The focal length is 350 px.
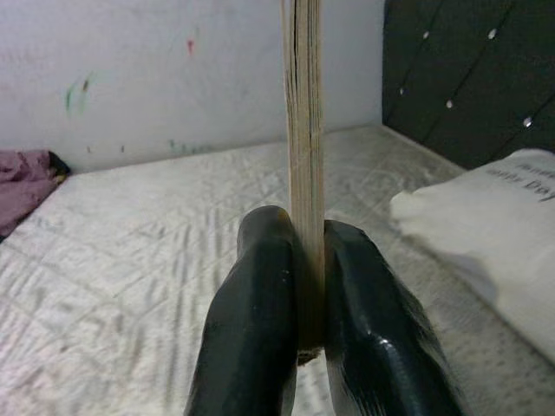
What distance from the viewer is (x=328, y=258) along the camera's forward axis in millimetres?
77

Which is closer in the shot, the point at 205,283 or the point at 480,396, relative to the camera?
the point at 480,396

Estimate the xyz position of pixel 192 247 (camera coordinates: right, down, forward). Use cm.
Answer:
(-20.0, 9.3, 80.4)

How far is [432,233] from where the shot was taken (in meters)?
0.656

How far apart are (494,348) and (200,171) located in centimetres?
97.0

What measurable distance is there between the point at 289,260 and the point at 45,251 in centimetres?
98.5

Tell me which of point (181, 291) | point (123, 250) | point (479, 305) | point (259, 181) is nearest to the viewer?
point (479, 305)

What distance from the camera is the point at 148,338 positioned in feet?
1.910

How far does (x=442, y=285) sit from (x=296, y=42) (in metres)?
0.637

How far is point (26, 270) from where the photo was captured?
79.9 centimetres

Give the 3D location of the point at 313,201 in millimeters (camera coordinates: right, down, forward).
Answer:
(8, -1, 82)

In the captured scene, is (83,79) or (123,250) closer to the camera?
(123,250)

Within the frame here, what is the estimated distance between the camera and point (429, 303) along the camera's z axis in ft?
1.933

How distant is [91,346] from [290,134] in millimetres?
641

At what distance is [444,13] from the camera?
3.126 ft

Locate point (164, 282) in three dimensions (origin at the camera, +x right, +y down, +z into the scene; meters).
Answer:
(-0.231, 0.153, 0.703)

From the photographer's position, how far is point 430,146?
3.697 feet

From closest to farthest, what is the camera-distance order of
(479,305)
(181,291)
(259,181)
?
(479,305), (181,291), (259,181)

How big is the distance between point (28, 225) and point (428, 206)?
1.054 metres

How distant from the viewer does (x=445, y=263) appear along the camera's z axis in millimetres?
663

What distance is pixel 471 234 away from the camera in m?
0.579

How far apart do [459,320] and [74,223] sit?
0.966 m

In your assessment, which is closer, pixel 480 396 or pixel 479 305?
pixel 480 396
